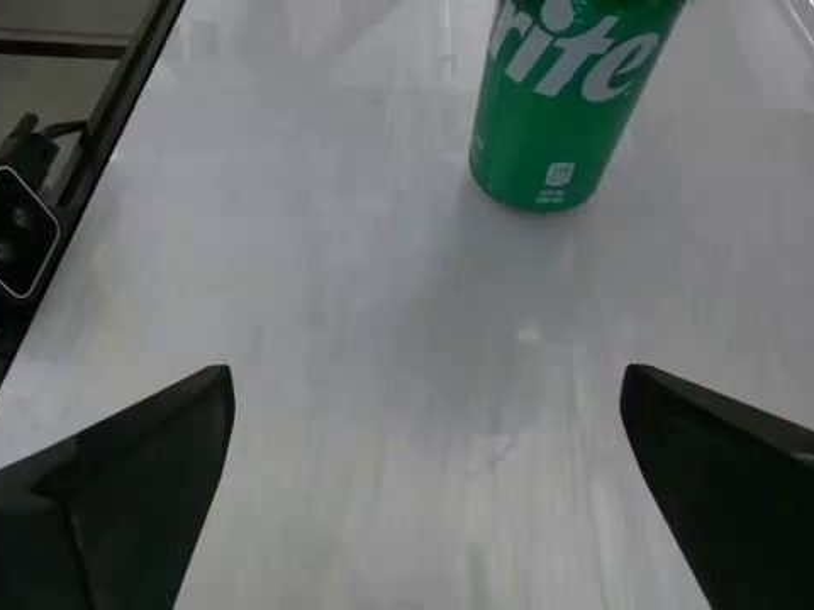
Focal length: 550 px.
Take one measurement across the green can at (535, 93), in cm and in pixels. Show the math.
Physical size ≈ 6.1 cm
Edges: (481, 84), (632, 110)
Apparent size = √((632 − 481)² + (110 − 84)²) = 153 px
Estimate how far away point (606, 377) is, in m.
0.224
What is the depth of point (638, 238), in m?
0.263
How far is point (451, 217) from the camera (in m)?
0.270
